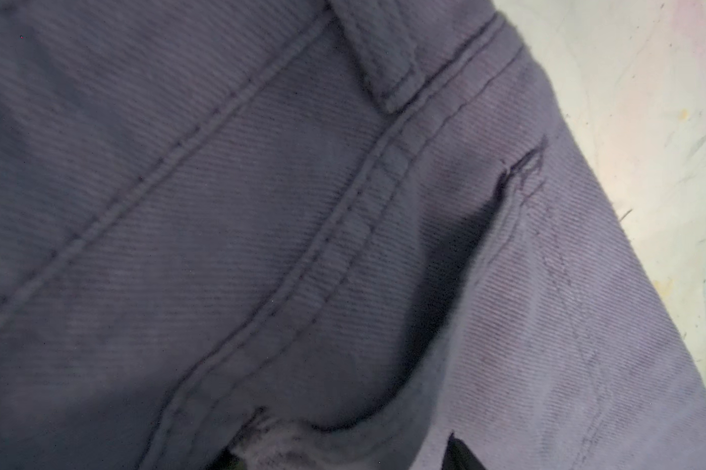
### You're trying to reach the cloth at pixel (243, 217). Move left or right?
Left.

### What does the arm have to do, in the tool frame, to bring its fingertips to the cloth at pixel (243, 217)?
Left by 2.5 cm, then up by 5.8 cm, then forward by 1.1 cm.

